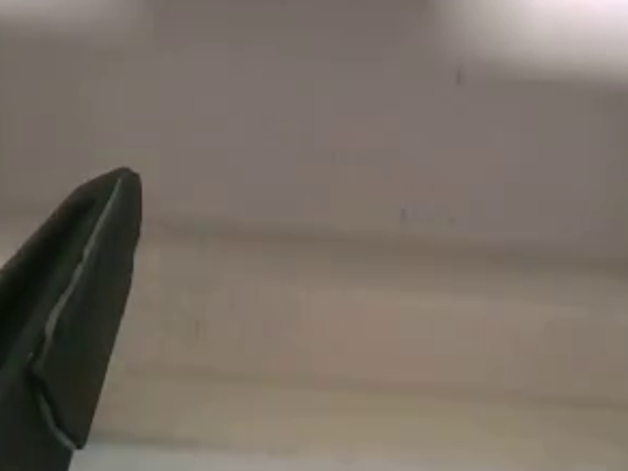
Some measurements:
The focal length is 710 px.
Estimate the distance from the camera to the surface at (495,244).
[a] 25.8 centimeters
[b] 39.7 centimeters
a
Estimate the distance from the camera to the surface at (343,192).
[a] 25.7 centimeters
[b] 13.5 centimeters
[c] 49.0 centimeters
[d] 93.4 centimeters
a
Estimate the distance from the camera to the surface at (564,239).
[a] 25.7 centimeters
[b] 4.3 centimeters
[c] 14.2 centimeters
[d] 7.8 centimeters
a
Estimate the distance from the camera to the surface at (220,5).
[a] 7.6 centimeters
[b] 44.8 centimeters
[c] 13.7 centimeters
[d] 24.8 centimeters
d
